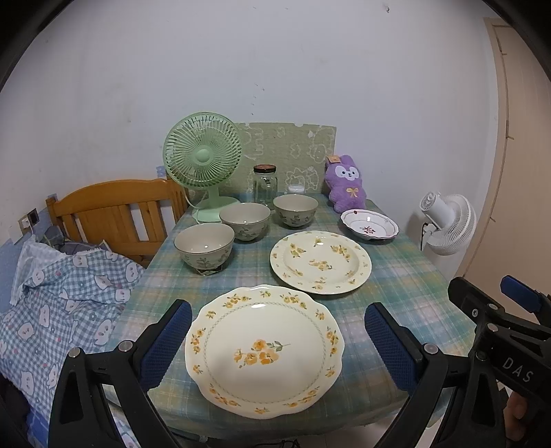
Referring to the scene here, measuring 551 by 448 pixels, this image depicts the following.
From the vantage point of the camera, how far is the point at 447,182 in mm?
793

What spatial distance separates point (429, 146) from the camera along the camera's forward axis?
70.3cm

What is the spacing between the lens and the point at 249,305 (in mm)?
330

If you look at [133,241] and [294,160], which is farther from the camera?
[133,241]

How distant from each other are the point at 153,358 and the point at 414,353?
4.14 inches

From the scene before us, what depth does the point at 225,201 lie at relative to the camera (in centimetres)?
70.0

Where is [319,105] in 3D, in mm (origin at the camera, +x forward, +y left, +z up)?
(630, -148, 475)

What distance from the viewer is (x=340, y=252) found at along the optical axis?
1.523 ft

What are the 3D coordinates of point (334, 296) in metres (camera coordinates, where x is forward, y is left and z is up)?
(0.371, -0.104, -0.104)

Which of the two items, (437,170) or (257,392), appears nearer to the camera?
(257,392)

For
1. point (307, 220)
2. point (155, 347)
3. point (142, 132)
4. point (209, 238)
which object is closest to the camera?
point (155, 347)

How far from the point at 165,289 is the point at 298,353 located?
0.28 meters

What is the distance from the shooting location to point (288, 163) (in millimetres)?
743

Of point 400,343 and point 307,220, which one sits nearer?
point 400,343

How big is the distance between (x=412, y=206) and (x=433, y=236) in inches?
7.45

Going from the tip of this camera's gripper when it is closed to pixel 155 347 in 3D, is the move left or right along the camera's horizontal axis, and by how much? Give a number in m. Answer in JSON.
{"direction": "left", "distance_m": 0.050}

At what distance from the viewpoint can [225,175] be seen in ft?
1.79

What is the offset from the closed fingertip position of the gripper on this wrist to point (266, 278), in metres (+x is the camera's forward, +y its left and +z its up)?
(0.281, 0.022, -0.041)

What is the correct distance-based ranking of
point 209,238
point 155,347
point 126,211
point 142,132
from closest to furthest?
point 155,347
point 209,238
point 142,132
point 126,211

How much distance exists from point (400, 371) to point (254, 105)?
0.77 metres

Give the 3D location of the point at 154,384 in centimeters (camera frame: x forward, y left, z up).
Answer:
(6.1, 5.1, -6.0)

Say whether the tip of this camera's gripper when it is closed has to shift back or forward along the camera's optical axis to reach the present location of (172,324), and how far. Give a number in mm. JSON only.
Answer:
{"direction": "back", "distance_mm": 42}

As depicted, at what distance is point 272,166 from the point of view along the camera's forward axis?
63.8cm

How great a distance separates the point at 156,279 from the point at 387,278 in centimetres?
49.3

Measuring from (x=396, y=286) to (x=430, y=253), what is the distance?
928mm

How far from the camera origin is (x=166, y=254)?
47.0cm

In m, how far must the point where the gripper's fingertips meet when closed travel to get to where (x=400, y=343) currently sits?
0.08
